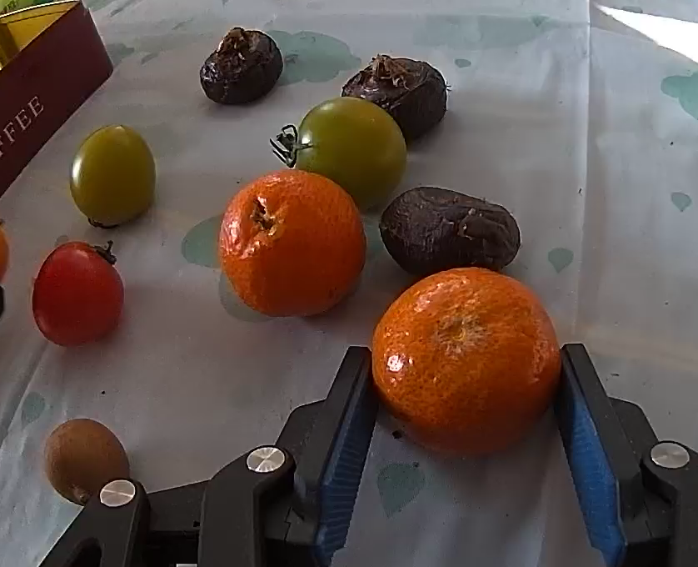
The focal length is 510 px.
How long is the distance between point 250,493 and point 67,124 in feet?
0.841

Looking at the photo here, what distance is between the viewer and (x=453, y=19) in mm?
229

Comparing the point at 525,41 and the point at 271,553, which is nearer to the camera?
the point at 271,553

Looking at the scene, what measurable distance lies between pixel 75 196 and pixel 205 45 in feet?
0.445

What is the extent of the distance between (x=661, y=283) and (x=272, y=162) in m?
0.142

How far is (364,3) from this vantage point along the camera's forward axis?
255mm

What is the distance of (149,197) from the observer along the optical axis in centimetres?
18.6

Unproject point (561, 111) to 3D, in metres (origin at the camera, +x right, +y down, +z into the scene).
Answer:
(0.080, -0.065, 0.175)

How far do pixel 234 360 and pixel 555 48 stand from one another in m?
0.186

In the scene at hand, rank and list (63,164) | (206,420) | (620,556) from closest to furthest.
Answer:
(620,556)
(206,420)
(63,164)

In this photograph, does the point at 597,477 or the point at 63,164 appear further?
the point at 63,164

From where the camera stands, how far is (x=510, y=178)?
0.161 m

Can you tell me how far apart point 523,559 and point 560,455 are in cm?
2.7

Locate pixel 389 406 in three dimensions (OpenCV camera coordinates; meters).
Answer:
(0.008, 0.026, 0.107)

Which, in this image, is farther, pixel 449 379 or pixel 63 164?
pixel 63 164

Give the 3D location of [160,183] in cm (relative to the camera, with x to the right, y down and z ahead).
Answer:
(-7.9, -3.9, 19.9)

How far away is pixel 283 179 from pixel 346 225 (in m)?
0.020

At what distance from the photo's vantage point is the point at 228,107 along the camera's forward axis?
219 mm

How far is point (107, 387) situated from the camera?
0.493ft

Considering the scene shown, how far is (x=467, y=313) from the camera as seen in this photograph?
102mm

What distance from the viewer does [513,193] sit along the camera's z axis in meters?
0.158

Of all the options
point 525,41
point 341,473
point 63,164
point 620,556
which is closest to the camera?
point 620,556

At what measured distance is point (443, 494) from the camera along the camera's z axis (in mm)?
113
